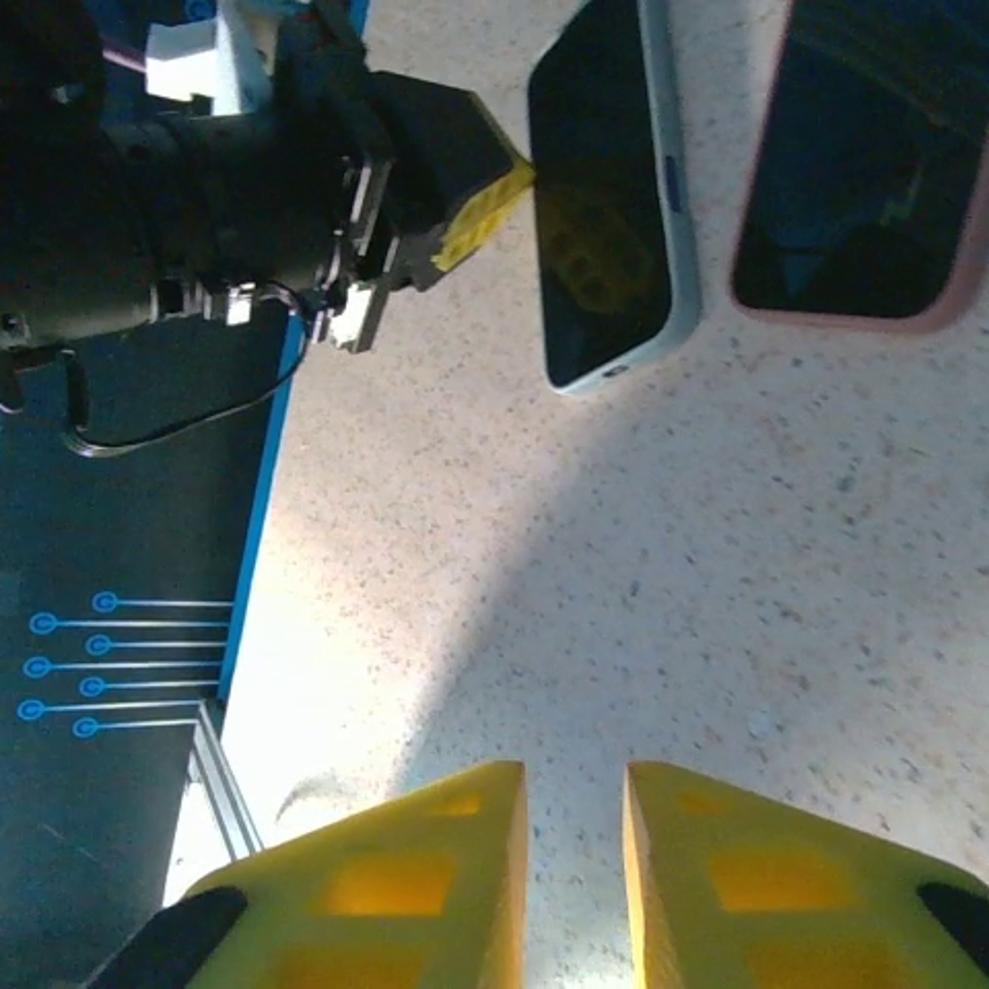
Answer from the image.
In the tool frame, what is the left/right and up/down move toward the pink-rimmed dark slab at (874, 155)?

Right 3.0 inches, up 2.4 inches.

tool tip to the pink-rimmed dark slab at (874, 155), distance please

Around 7.2 inches.

